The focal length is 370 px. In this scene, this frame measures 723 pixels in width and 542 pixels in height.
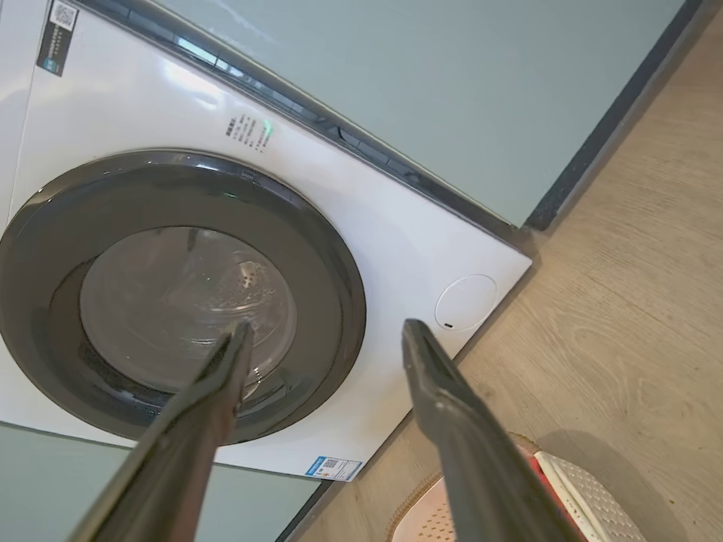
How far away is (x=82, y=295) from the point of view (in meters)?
0.464

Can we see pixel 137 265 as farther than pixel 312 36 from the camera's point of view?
Yes

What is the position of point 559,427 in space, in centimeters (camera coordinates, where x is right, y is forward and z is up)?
(27.5, 54.2, -21.8)

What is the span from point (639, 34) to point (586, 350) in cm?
44.2

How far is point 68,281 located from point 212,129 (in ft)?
0.898

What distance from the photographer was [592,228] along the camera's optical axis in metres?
0.613

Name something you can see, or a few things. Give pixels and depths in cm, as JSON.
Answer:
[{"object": "handle", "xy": [584, 493], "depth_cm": 37.5}]

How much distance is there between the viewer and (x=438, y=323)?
645 millimetres

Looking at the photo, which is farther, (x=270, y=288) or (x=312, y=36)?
(x=270, y=288)

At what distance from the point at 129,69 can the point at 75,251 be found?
22.6cm

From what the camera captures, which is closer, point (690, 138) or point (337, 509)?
point (690, 138)

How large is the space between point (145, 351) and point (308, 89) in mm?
447

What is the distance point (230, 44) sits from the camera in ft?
1.296

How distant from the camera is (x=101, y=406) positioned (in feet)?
1.718

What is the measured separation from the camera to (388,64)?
1.481ft

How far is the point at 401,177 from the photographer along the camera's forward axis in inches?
20.51

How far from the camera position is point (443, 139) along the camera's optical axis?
515mm

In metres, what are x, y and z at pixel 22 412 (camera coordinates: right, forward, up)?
(-0.530, 0.517, -0.224)
